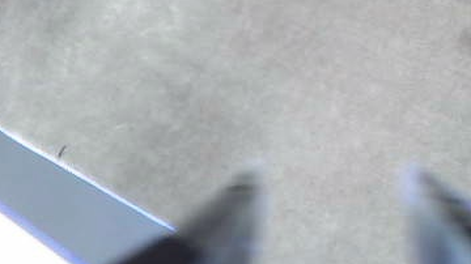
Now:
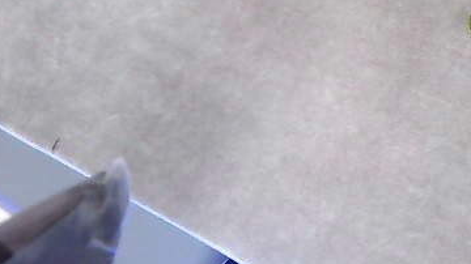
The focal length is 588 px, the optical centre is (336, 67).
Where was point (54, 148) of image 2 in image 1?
[60, 155]
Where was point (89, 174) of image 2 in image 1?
[94, 181]
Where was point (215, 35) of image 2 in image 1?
[225, 50]
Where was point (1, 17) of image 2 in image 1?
[14, 26]
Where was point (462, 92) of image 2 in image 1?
[464, 110]
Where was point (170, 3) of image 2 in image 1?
[182, 18]
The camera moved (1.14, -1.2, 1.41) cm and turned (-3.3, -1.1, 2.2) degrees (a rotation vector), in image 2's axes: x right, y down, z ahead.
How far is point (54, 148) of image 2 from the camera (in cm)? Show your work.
Match in image 1: (60, 155)
Lens distortion: small
Without the rotation = (60, 155) rotated by (3.3, 1.1, -2.2) degrees = (78, 130)
Parallax in x = 78 - 54 = 24 px
Pixels from centre = 78 - 336 = -258 px
Depth = (focal length * move right - pixels from centre * move ahead) / parallax = (588 * 1.14 - (-258) * 1.41) / 24 = (670.32 - (-363.78)) / 24 = 1034.1 / 24 = 43.1 cm
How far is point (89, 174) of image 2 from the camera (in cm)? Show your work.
Match in image 1: (94, 181)
Lens distortion: small
Without the rotation = (94, 181) rotated by (3.3, 1.1, -2.2) degrees = (113, 154)
Parallax in x = 113 - 89 = 24 px
Pixels from centre = 113 - 336 = -223 px
Depth = (focal length * move right - pixels from centre * move ahead) / parallax = (588 * 1.14 - (-223) * 1.41) / 24 = (670.32 - (-314.43)) / 24 = 984.75 / 24 = 41.0 cm
